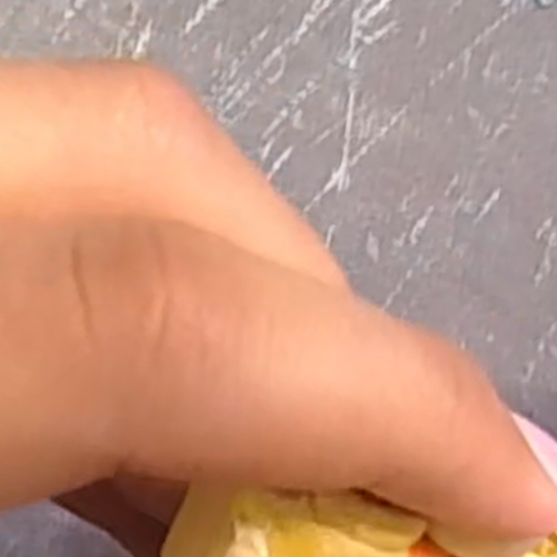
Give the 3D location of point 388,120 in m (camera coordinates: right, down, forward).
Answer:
(0.016, -0.022, 0.164)

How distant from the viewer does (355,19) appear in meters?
0.16

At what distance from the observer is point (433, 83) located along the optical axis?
0.17 metres

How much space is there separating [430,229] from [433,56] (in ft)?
0.08

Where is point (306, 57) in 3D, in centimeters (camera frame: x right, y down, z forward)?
(0.4, -3.1, 16.3)

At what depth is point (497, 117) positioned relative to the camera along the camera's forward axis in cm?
16.6

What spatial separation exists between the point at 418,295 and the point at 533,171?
2.4 centimetres

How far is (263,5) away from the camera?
0.535ft

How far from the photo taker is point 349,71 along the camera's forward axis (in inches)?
6.44

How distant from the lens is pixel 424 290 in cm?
16.3

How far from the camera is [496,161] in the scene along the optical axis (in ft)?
0.54

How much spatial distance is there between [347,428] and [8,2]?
10.6 cm

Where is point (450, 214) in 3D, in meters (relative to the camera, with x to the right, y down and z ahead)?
(0.024, -0.009, 0.164)

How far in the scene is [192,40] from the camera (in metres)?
0.16

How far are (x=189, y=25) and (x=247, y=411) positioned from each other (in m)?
0.10

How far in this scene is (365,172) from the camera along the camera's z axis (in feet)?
0.54

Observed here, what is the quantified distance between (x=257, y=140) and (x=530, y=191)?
40mm
